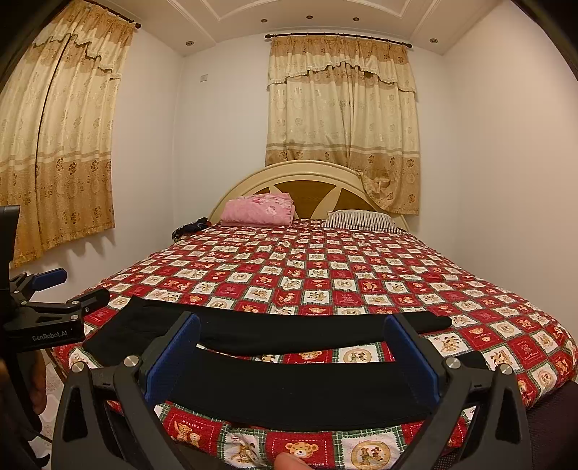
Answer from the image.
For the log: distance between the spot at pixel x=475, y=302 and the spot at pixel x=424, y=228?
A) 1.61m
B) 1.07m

A)

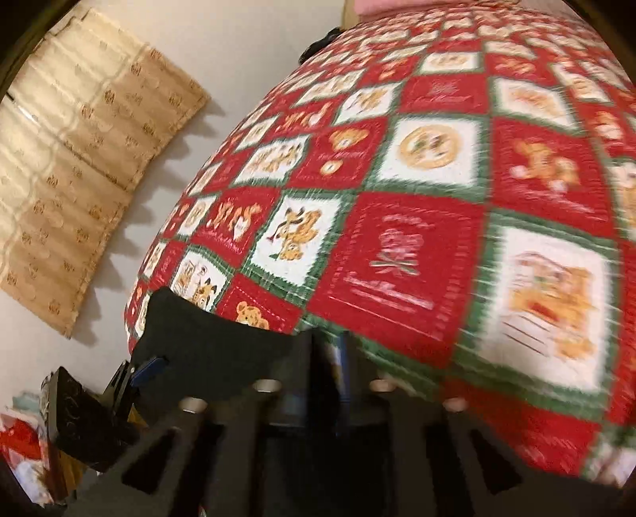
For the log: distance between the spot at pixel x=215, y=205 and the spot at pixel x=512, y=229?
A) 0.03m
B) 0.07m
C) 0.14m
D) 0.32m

D)

